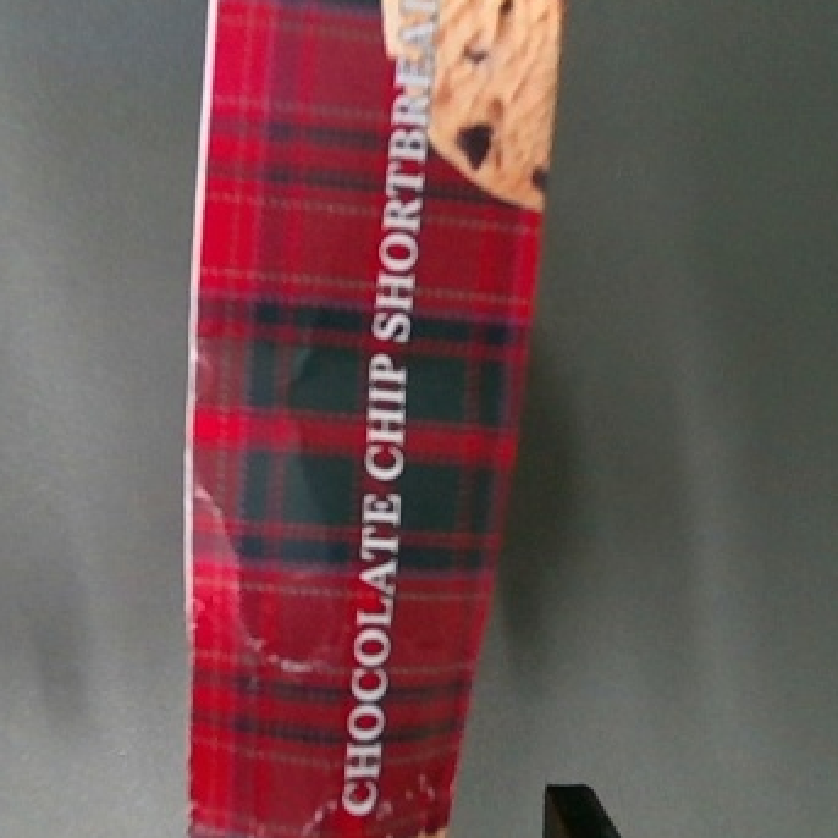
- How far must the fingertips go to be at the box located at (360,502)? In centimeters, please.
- 7.9 centimeters
